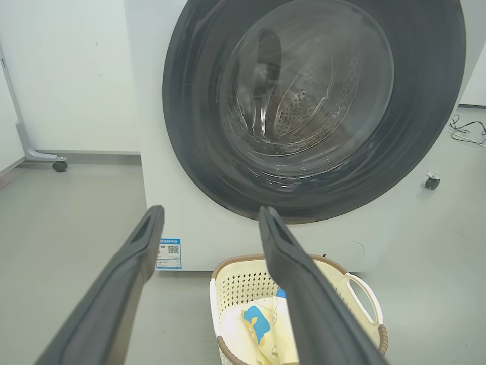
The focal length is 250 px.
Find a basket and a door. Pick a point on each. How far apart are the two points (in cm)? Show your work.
Basket: at (236, 291), depth ≈ 55.3 cm
Door: at (190, 132), depth ≈ 43.3 cm
Offset across the image ≈ 34.5 cm
Depth offset = 55.3 - 43.3 = 12.0 cm
Straight-line distance = √(offset across the image² + depth offset²) = √(34.5² + 12.0²) = 36.5 cm
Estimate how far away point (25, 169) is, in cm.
117.5
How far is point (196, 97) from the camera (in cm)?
41.1
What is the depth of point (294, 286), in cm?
7.4
